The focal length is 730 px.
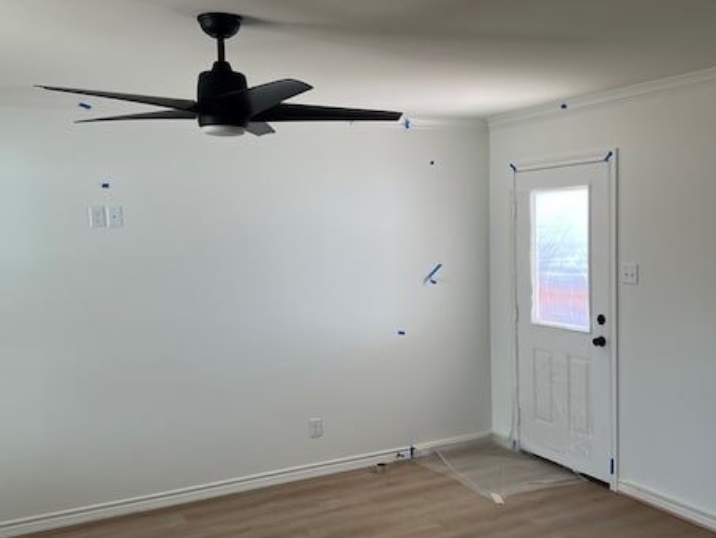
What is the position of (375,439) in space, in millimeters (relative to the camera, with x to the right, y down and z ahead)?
(121, 1171, 5002)

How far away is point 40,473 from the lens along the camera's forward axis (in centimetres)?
410

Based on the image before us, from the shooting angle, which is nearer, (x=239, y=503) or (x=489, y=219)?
(x=239, y=503)

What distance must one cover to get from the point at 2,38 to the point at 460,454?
374cm

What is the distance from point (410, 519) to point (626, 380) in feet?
4.93

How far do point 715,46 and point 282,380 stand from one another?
3064 mm

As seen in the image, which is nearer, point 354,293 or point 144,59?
point 144,59

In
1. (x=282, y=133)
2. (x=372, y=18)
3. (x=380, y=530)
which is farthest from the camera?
(x=282, y=133)

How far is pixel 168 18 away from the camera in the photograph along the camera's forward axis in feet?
8.79

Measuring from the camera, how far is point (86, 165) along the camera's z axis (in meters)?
4.16

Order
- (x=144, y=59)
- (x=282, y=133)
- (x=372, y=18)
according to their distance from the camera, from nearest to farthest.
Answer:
(x=372, y=18), (x=144, y=59), (x=282, y=133)

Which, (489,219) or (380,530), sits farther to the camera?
(489,219)

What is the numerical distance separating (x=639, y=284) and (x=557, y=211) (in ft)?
2.71

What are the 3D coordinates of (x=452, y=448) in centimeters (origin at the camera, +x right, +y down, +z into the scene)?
(69, 130, 524)

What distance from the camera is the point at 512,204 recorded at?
509 cm

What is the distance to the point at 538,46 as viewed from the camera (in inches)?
123

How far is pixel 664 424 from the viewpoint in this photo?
13.0ft

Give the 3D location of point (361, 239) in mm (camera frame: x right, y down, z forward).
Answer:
(24, -194, 4911)

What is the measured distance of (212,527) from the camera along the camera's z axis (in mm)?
4047

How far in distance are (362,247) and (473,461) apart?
5.44ft

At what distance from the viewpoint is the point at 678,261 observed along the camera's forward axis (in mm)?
3859

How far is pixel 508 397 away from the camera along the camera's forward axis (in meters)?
5.27

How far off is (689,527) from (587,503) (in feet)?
1.91
